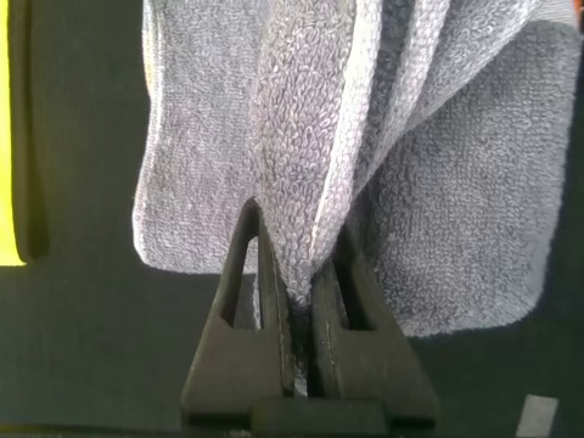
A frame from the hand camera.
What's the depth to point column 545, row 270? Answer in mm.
183 millimetres

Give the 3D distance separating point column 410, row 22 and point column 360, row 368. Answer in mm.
93 millimetres

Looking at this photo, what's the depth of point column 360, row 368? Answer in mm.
78 millimetres

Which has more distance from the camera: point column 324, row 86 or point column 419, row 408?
Point column 324, row 86

